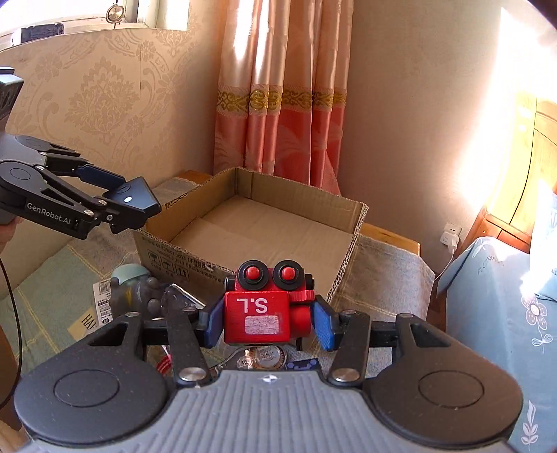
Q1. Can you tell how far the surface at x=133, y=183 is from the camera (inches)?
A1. 9.1 inches

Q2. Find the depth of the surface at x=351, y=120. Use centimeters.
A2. 96.2 centimeters

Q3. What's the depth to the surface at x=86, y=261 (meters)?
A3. 0.339 meters

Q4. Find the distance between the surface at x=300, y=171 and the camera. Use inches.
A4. 31.8 inches

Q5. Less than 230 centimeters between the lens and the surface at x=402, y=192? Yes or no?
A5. Yes

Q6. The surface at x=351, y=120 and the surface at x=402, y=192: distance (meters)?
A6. 0.383 meters

